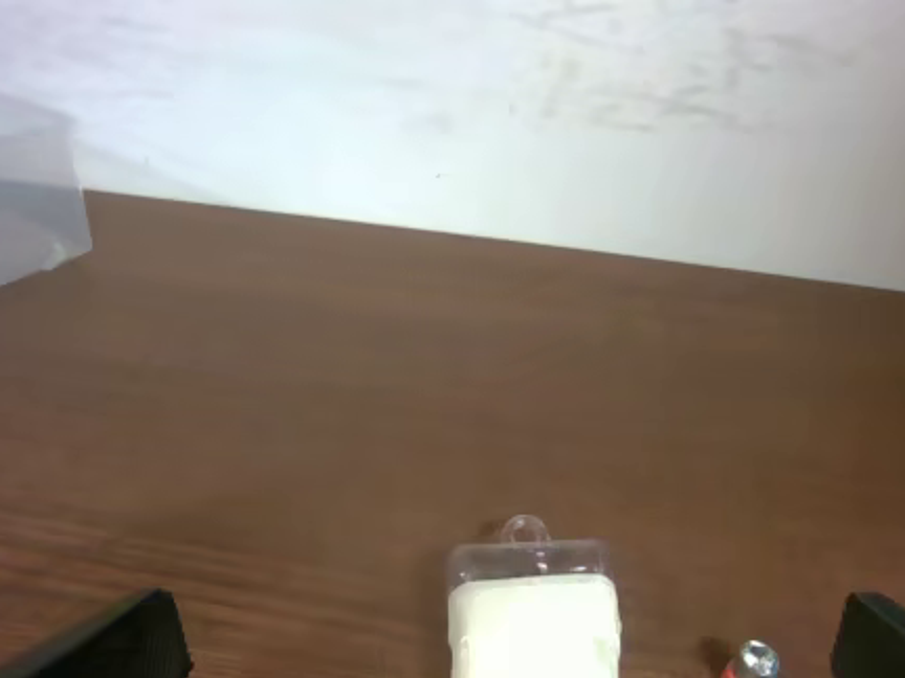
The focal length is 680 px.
Advance the TCP 5.1 centimetres along its approach direction: would it remain short of the packet at (535, 653)? True or false?
True

Quick one: lateral offset from the jaws to the packet at (535, 653) (centimetres)? Roughly is fine.
Right: 1 centimetre

